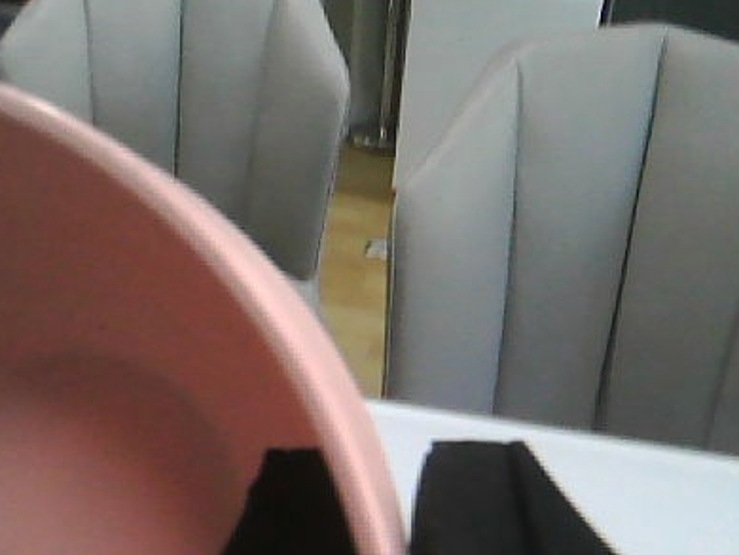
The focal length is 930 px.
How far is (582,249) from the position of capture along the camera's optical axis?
3.259ft

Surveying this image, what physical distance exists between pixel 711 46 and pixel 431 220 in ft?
1.171

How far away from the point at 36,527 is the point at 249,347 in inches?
2.18

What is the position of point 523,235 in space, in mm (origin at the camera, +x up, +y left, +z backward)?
(44, -164, -985)

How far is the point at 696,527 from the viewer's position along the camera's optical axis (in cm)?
48.3

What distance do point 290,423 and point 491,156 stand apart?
2.761 ft

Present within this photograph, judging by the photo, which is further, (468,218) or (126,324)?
(468,218)

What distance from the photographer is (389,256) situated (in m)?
0.937

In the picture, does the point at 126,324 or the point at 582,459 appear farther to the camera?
the point at 582,459

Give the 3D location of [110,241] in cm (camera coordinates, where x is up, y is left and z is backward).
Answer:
(0.5, 3.6, -13.2)

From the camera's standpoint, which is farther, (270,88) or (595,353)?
(270,88)

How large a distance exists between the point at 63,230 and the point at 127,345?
0.023 meters

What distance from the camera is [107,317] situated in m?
0.144

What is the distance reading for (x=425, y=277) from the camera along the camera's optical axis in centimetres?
92.8

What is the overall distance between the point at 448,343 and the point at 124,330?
832 millimetres

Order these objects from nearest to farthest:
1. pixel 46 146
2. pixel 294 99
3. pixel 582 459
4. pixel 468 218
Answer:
pixel 46 146
pixel 582 459
pixel 468 218
pixel 294 99

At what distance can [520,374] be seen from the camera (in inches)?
40.41

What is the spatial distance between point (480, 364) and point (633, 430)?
0.183m

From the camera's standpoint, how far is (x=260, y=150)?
55.84 inches

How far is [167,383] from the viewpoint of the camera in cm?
14.8

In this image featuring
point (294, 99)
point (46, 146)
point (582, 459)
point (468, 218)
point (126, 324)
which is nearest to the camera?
point (46, 146)

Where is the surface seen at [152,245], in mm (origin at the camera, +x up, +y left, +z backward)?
(4, 30, -130)

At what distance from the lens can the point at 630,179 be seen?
0.985 m
